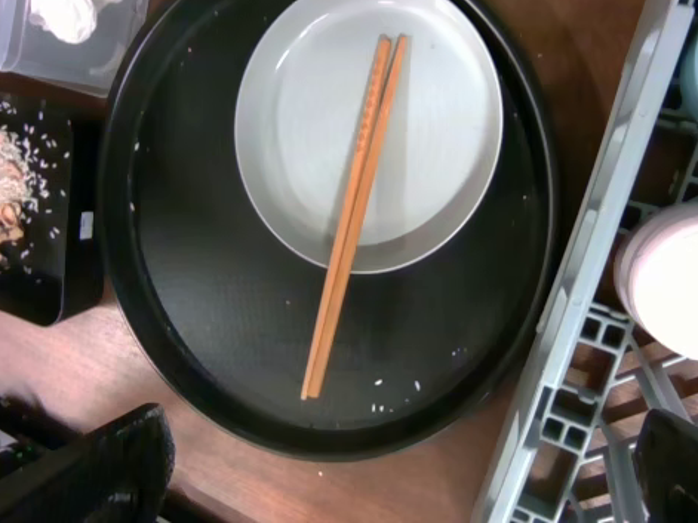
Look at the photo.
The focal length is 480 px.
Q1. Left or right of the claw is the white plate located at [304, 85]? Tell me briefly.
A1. left

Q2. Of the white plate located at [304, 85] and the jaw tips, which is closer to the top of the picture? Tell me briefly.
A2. The white plate located at [304, 85] is closer to the top edge than the jaw tips.

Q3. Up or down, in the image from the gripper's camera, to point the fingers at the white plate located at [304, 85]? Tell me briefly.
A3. Go up.

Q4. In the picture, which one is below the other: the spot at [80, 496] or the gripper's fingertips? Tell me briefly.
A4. The spot at [80, 496] appears below the gripper's fingertips in the picture.

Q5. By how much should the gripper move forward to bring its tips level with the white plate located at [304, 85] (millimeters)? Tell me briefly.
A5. 284 mm in the pointing direction.

